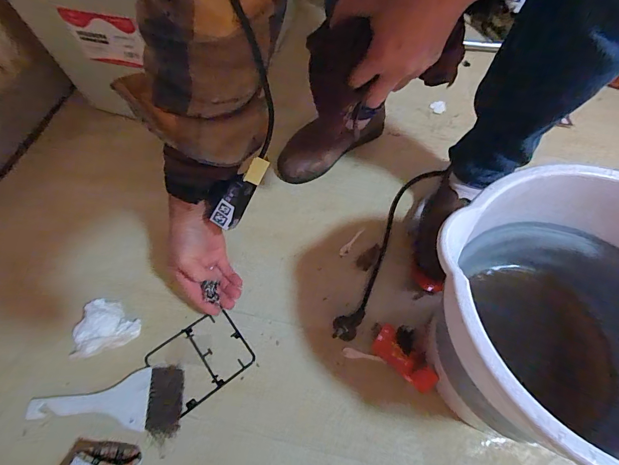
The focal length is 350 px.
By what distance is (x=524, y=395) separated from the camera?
23.8 centimetres

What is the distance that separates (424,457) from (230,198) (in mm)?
387

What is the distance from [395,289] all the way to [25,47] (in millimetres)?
804

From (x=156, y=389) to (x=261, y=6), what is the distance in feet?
1.47

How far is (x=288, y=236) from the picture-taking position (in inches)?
23.09

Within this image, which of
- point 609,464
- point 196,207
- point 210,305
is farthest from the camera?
point 210,305

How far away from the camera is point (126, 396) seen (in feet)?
1.47

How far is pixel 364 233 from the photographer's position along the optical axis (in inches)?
23.05

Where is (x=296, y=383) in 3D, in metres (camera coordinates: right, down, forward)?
(-0.017, 0.201, 0.470)

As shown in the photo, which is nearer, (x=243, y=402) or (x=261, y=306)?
(x=243, y=402)

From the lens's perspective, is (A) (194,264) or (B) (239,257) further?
(B) (239,257)

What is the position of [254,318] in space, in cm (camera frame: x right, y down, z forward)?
(-8.1, 12.5, 51.1)

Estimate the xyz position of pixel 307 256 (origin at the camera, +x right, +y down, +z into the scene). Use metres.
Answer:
(-0.003, 0.038, 0.566)

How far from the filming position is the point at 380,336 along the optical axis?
495mm

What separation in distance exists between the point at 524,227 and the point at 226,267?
1.258ft

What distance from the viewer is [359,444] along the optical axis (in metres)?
0.43

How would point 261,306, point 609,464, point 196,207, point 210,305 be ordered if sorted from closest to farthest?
point 609,464 → point 196,207 → point 210,305 → point 261,306

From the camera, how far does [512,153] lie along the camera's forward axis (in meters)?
0.46

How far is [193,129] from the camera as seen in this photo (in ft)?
0.97

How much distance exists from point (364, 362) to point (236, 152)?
0.33 metres

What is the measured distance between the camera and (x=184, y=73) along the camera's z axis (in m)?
0.27

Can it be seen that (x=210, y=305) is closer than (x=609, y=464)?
No

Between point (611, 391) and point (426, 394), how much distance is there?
19.6 cm
